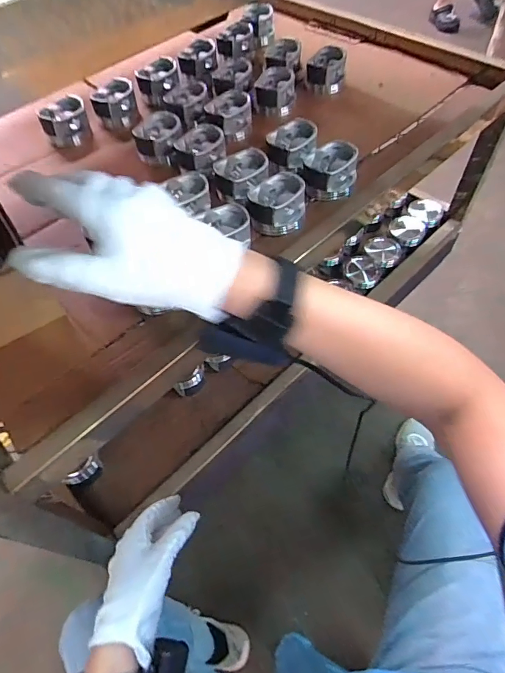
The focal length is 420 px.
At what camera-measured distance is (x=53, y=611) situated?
1096 mm

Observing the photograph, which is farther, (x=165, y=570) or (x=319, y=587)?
(x=319, y=587)

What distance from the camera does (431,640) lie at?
52.7 centimetres

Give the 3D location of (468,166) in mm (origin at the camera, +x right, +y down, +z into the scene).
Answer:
(440, -347, 856)

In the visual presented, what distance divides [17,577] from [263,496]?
683mm

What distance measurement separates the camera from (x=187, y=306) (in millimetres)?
281

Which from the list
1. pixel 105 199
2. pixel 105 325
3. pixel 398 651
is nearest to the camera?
pixel 105 199

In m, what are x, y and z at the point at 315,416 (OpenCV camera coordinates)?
(0.163, 0.209, 1.095)

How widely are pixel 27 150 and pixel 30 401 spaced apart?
477mm

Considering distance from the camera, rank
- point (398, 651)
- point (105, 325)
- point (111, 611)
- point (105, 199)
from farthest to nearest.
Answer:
1. point (398, 651)
2. point (105, 325)
3. point (111, 611)
4. point (105, 199)

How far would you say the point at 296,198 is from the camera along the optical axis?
548 mm

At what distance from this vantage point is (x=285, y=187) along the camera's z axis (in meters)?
0.582

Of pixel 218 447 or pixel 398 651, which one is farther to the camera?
pixel 218 447

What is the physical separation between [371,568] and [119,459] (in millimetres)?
691

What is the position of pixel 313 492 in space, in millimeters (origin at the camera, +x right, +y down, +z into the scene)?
(158, 406, 1095)

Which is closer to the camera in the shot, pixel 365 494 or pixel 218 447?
pixel 218 447

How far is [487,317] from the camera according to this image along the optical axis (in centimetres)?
146.8

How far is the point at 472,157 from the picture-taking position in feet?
2.741

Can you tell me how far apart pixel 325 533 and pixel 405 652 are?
1.769 ft

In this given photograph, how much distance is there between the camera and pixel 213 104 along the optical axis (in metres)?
0.688

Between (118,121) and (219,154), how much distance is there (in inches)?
8.94

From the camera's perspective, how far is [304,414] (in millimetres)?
1108

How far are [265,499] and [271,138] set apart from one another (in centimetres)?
88.9
